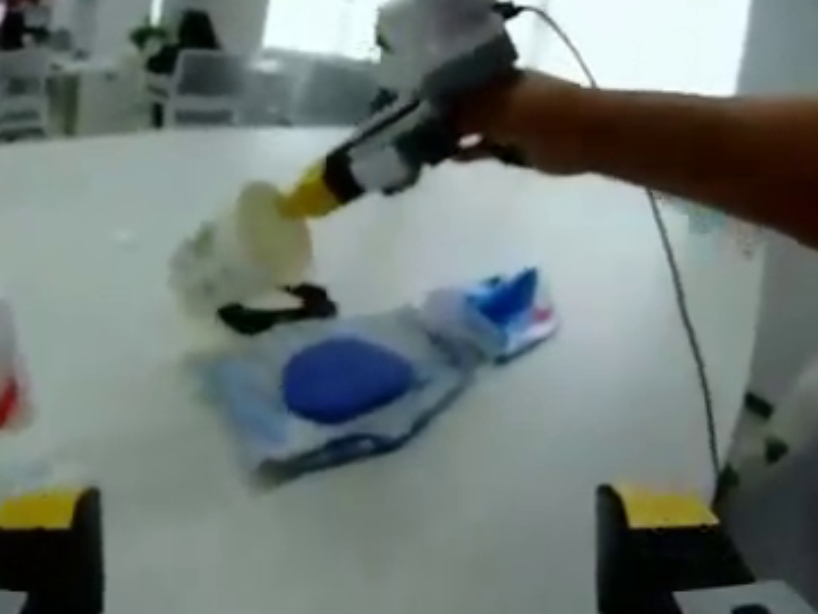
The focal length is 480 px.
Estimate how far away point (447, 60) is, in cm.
24.1
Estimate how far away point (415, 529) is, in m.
0.25
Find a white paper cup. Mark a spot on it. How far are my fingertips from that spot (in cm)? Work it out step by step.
Where the fingertips would meet: at (336, 474), depth ≈ 12.4 cm
White paper cup: at (252, 250), depth ≈ 28.5 cm
Ahead = object depth − fingertip depth = 28.5 − 12.4 = 16.1 cm
Right of the fingertips ≈ -5.4 cm
Down from the fingertips ≈ -7.4 cm
Straight-line distance = √(ahead² + right² + down²) = √(16.1² + (-5.4)² + (-7.4)²) = 18.5 cm
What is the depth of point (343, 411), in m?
0.32
